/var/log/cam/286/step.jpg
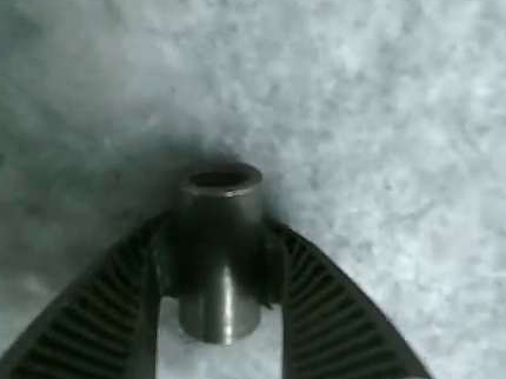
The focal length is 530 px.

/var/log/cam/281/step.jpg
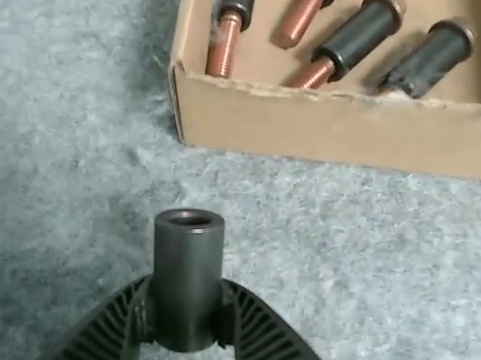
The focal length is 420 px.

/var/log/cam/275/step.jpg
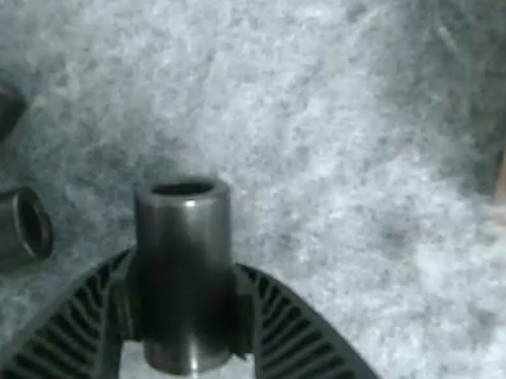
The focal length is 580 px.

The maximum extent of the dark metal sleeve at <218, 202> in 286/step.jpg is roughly 34 mm.
